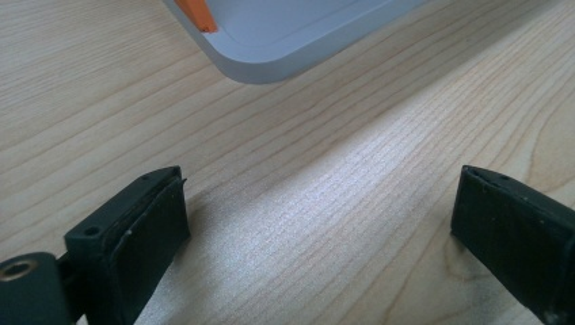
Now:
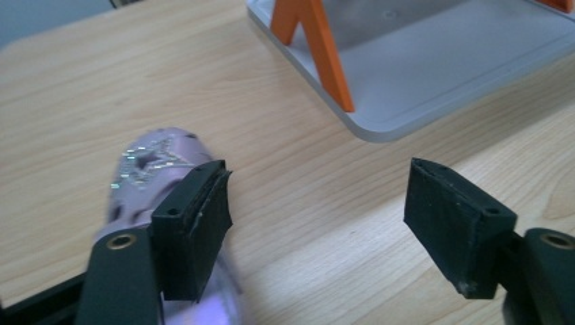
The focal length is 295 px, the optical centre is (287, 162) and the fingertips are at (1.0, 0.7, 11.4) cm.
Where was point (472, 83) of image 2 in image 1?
out of view
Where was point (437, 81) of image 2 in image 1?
out of view
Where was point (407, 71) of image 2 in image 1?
out of view
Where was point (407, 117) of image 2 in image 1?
[307, 35]
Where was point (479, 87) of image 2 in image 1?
out of view
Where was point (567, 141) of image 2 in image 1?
[546, 65]
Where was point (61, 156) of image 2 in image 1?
out of view
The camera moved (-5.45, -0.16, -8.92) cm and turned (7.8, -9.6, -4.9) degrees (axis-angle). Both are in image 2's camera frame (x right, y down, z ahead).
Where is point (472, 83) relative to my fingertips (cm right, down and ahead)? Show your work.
Match in image 1: out of view, so can't triangulate
Depth ≈ 23.2 cm
Right of the camera ≈ 14.7 cm
Down from the camera ≈ -6.3 cm
From the fingertips = (right, down, depth) - fingertips = (14.7, -6.3, 23.2) - (1.0, 0.7, 11.4) = (13.7, -7.0, 11.8) cm
Would closing now pinch that exact spot? no
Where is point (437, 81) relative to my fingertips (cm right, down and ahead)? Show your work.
Match in image 1: out of view, so can't triangulate
Depth ≈ 23.7 cm
Right of the camera = (x - centre x) · depth / focal length = (437 - 287) · 23.7 / 295 = 12.1 cm
Down from the camera = (y - centre y) · depth / focal length = (81 - 162) · 23.7 / 295 = -6.5 cm
From the fingertips = (right, down, depth) - fingertips = (12.1, -6.5, 23.7) - (1.0, 0.7, 11.4) = (11.1, -7.2, 12.3) cm
Would closing now pinch that exact spot? no
